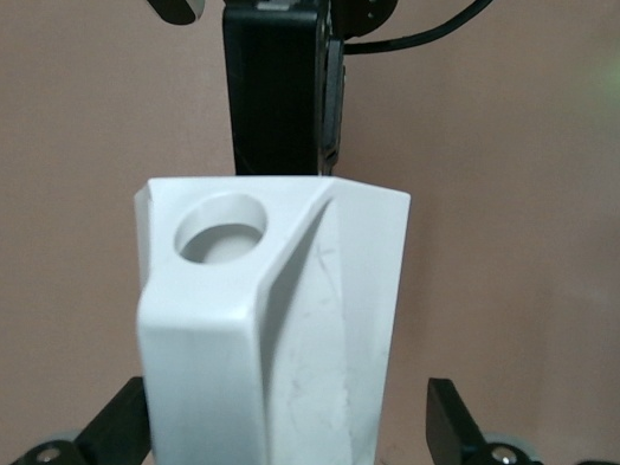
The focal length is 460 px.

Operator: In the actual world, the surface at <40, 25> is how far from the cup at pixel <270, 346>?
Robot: Roughly 564 millimeters.
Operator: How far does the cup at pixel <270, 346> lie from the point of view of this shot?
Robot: The depth is 100 millimeters.
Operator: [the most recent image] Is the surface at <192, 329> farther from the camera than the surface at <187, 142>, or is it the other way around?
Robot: The surface at <187, 142> sits farther back.
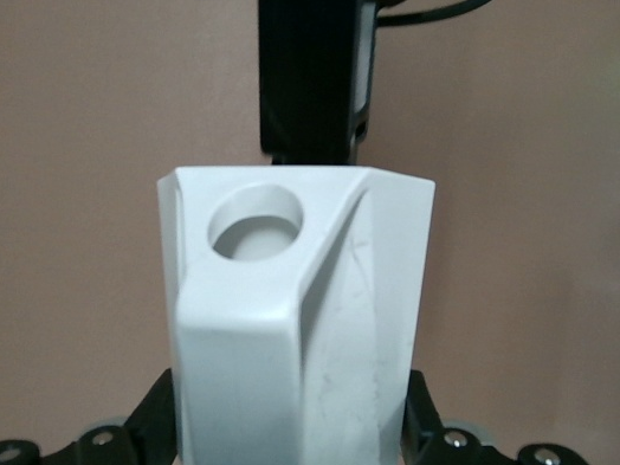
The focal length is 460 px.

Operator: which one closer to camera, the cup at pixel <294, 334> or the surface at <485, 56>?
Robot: Looks like the cup at pixel <294, 334>.
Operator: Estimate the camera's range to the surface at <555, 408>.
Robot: About 523 millimeters from the camera.
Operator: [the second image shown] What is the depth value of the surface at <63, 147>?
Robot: Its depth is about 497 millimeters.
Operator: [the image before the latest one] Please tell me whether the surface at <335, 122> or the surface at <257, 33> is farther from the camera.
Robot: The farther one is the surface at <335, 122>.
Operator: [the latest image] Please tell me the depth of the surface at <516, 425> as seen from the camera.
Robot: I'd say 517 millimeters.
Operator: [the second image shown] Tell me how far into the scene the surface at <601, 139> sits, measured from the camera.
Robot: 563 millimeters.
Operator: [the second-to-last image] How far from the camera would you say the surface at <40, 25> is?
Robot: The camera is 511 millimeters from the surface at <40, 25>.
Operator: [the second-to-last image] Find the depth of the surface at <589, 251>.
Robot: Its depth is about 559 millimeters.
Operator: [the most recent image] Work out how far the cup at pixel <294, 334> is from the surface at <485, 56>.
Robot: 569 millimeters
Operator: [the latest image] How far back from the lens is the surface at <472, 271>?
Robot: Around 529 millimeters.
